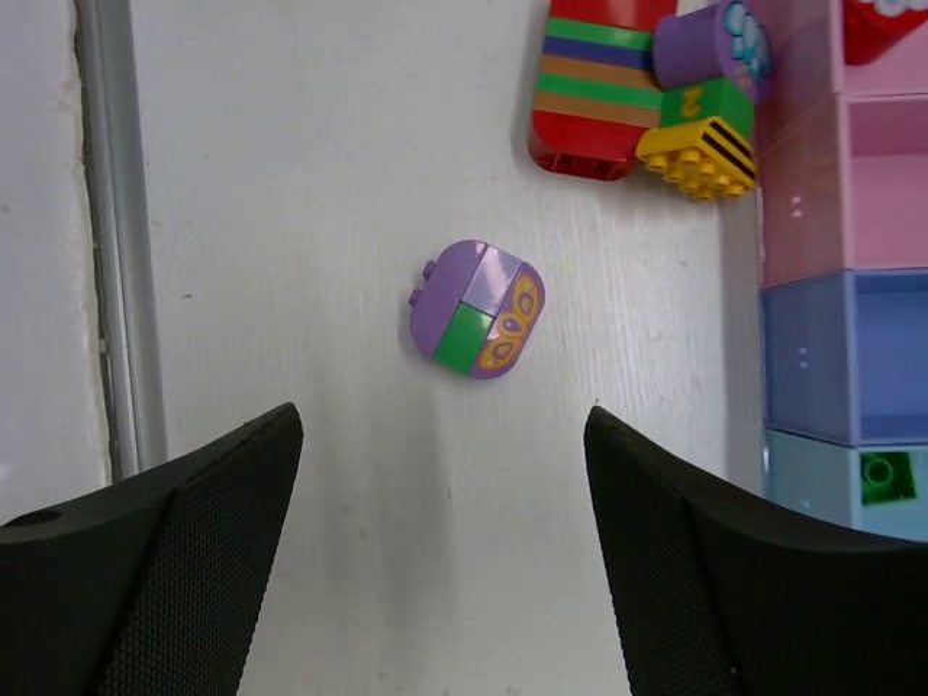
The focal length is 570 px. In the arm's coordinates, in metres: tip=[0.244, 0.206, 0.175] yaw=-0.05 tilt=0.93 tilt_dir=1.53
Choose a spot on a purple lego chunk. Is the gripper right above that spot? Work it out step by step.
Purple lego chunk: at (450, 274)
Going straight down, the gripper lands at: (455, 398)
Gap right in the picture ~ -0.003 m
Gap up in the picture ~ 0.063 m
Picture right, in the arm's axes = (cos(yaw), sin(yaw)) = (cos(-0.05), sin(-0.05)) = (0.999, -0.050)
Picture up, in the arm's axes = (-sin(yaw), cos(yaw)) = (0.050, 0.999)
Move = gap right * picture right + gap up * picture up = -0.003 * (0.999, -0.050) + 0.063 * (0.050, 0.999) = (0.000, 0.063) m
Target = tip + move = (0.244, 0.206) + (0.000, 0.063) = (0.244, 0.269) m
Distance to move = sqrt(0.000**2 + 0.063**2) = 0.063 m
Lined up (within 0.02 m)? 0.063 >= 0.02, so no
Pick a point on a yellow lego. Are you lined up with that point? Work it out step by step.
Yellow lego: at (703, 158)
Going straight down, the gripper lands at: (455, 398)
Gap right in the picture ~ 0.114 m
Gap up in the picture ~ 0.114 m
Picture right, in the arm's axes = (cos(yaw), sin(yaw)) = (cos(-0.05), sin(-0.05)) = (0.999, -0.050)
Picture up, in the arm's axes = (-sin(yaw), cos(yaw)) = (0.050, 0.999)
Move = gap right * picture right + gap up * picture up = 0.114 * (0.999, -0.050) + 0.114 * (0.050, 0.999) = (0.120, 0.108) m
Target = tip + move = (0.244, 0.206) + (0.120, 0.108) = (0.364, 0.314) m
Distance to move = sqrt(0.120**2 + 0.108**2) = 0.161 m
Lined up (within 0.02 m)? 0.161 >= 0.02, so no
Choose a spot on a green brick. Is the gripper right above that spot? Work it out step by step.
Green brick: at (466, 334)
Going straight down, the gripper lands at: (455, 398)
Gap right in the picture ~ 0.005 m
Gap up in the picture ~ 0.033 m
Picture right, in the arm's axes = (cos(yaw), sin(yaw)) = (cos(-0.05), sin(-0.05)) = (0.999, -0.050)
Picture up, in the arm's axes = (-sin(yaw), cos(yaw)) = (0.050, 0.999)
Move = gap right * picture right + gap up * picture up = 0.005 * (0.999, -0.050) + 0.033 * (0.050, 0.999) = (0.007, 0.033) m
Target = tip + move = (0.244, 0.206) + (0.007, 0.033) = (0.251, 0.239) m
Distance to move = sqrt(0.007**2 + 0.033**2) = 0.034 m
Lined up (within 0.02 m)? 0.034 >= 0.02, so no
